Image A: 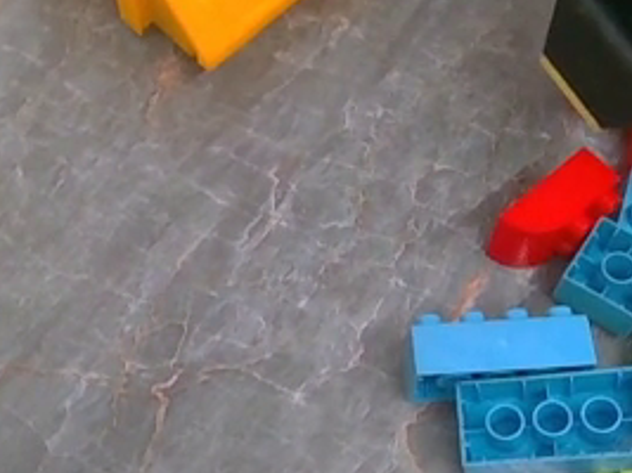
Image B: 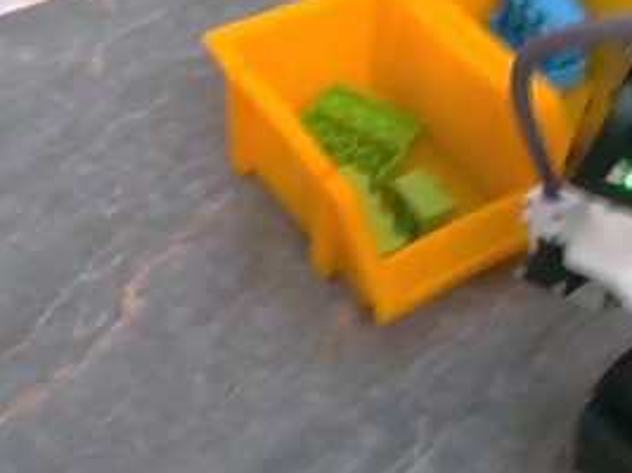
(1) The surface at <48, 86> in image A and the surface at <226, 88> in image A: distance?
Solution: 8.2 cm.
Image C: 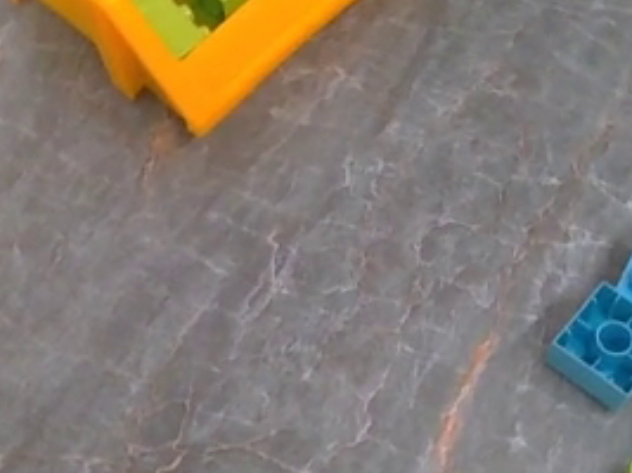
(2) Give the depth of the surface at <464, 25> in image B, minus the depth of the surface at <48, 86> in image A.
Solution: 9.4 cm.
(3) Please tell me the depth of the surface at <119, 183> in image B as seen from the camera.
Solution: 54.6 cm.
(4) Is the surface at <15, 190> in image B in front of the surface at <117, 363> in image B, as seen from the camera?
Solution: No.
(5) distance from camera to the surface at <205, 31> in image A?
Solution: 39.0 cm.
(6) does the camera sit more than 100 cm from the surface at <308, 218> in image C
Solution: No.
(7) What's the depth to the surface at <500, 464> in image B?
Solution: 43.3 cm.
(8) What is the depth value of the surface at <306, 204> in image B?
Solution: 49.6 cm.
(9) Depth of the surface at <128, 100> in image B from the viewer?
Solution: 59.4 cm.
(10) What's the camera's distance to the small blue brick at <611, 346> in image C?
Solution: 34.9 cm.
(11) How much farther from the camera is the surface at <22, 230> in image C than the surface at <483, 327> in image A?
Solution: 6.3 cm.
